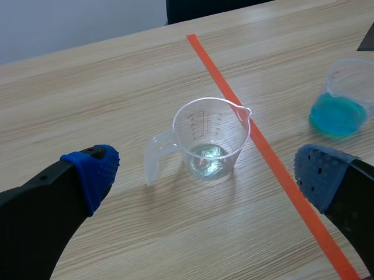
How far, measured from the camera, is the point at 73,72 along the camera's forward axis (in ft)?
1.568

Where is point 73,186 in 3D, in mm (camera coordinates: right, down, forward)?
(-42, 15, 84)

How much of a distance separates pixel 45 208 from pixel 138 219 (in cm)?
24.6

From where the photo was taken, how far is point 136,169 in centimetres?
34.7

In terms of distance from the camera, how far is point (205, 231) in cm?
29.4

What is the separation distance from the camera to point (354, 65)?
33.9cm

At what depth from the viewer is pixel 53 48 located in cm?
82.2

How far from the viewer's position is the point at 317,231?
286mm

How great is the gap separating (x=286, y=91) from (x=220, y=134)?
17.5cm

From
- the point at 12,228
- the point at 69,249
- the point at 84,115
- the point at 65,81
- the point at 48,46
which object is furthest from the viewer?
the point at 48,46

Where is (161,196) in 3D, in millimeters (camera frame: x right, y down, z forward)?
(-39, 73, 322)

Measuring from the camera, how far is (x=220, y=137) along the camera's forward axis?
0.353m

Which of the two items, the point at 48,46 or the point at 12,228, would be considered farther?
the point at 48,46

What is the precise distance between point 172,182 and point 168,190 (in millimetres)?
12

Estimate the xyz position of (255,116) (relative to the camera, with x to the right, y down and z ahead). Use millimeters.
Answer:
(114, -48, 394)

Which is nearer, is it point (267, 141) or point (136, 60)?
point (267, 141)

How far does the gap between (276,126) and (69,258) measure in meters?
0.355

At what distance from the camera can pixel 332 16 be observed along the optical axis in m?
0.557

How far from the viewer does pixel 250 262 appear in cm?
27.2

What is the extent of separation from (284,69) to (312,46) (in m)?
0.107

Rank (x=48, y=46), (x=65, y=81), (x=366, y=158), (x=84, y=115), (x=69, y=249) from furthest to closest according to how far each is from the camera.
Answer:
(x=48, y=46), (x=65, y=81), (x=84, y=115), (x=366, y=158), (x=69, y=249)

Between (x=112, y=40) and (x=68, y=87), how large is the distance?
0.565 ft

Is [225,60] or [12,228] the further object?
[225,60]
